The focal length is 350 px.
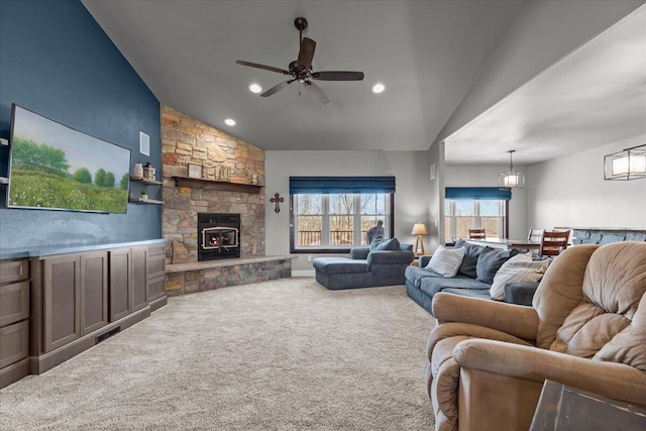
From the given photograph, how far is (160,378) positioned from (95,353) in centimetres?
96

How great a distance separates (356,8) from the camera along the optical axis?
3.68m

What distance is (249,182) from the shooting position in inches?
261

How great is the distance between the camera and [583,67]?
3291 mm

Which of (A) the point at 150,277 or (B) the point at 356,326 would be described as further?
(A) the point at 150,277

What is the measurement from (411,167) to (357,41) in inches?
137

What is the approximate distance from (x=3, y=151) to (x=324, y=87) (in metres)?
3.70

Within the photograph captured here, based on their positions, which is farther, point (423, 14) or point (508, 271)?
point (423, 14)

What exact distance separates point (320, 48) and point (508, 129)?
319cm

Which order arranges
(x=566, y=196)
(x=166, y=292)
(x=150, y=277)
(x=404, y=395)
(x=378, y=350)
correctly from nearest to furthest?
1. (x=404, y=395)
2. (x=378, y=350)
3. (x=150, y=277)
4. (x=166, y=292)
5. (x=566, y=196)

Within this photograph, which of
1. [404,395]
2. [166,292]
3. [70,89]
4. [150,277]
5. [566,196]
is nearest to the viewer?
[404,395]

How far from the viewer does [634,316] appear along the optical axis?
137cm

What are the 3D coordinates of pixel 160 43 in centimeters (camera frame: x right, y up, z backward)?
(-196, 208, -422)

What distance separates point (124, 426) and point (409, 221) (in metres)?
6.11

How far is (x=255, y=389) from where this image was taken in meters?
2.25

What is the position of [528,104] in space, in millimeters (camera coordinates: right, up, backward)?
(2530, 1368, -4289)

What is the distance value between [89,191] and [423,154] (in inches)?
229

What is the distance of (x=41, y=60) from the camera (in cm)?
309

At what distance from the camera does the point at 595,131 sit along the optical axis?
5523mm

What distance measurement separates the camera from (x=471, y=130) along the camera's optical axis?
5.46 m

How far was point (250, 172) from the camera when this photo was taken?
671 centimetres

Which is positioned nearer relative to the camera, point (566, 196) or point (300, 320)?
point (300, 320)

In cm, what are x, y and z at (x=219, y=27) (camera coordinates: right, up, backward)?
(-117, 212, -393)
